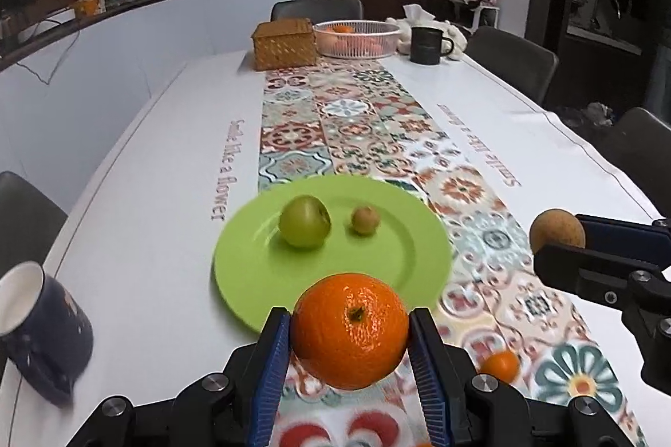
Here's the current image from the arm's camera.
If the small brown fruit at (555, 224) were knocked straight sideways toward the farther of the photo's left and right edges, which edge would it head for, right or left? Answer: Left.
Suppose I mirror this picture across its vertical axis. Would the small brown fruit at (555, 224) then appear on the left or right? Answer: Left.
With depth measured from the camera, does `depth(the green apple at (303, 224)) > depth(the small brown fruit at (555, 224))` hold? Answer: Yes.
